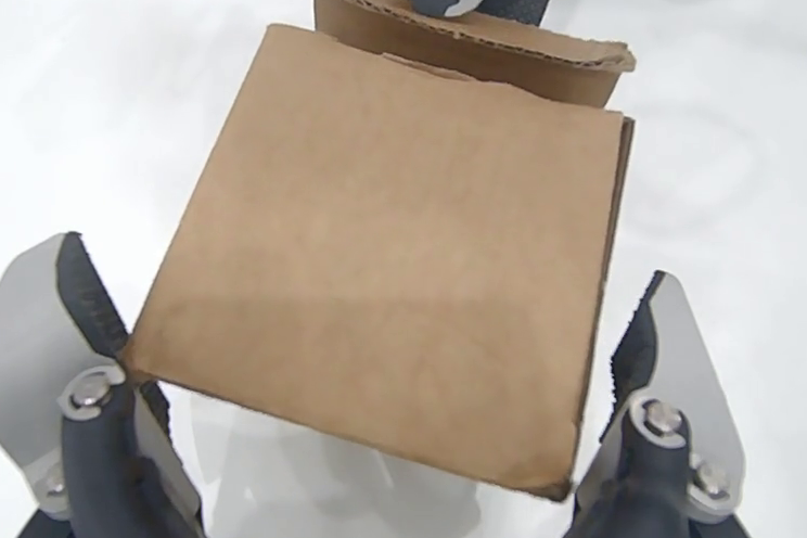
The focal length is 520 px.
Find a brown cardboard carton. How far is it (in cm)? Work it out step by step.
Location: (415, 191)
Endpoints: (201, 177), (605, 276)
Apparent size = √((605 − 201)² + (276 − 177)²) = 416 px
Actual size ≈ 8.1 cm
Distance = focal length × actual size ÷ apparent size = 520 × 8.1 ÷ 416 = 10.1 cm
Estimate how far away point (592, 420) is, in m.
0.166
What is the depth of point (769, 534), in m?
0.155
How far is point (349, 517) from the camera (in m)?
0.155
